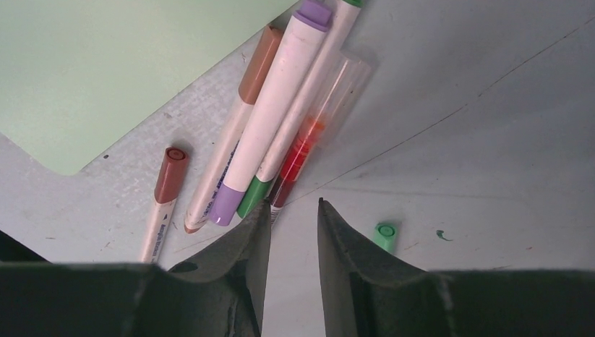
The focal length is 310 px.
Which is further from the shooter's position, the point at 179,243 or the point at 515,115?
the point at 179,243

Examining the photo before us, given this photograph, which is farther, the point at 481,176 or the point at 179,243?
the point at 179,243

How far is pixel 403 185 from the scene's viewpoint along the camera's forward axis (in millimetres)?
162

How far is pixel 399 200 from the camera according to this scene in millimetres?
168

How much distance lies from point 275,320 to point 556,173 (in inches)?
8.21

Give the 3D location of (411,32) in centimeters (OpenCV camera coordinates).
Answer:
(4.4, -5.3, 12.1)

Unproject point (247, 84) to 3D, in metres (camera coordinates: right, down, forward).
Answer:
(-0.020, -0.034, 0.127)

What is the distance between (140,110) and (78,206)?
0.09 metres

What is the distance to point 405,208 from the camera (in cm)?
17.1

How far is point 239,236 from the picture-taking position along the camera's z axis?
3.81 inches

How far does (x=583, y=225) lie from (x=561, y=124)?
0.232 ft

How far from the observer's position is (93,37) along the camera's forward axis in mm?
130

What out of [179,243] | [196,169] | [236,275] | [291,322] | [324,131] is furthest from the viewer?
[291,322]

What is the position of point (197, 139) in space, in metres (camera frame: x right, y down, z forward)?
(-0.050, -0.015, 0.156)

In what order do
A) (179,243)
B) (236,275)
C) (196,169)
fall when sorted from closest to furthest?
(236,275)
(196,169)
(179,243)

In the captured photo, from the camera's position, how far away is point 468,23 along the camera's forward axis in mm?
117

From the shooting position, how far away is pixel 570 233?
0.17m

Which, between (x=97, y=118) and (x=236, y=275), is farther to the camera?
(x=97, y=118)

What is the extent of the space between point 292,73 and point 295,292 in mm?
163

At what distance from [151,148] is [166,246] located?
76 millimetres

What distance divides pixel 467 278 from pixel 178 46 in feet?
0.44

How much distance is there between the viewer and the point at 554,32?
0.383 feet

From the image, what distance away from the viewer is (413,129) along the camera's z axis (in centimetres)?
14.4
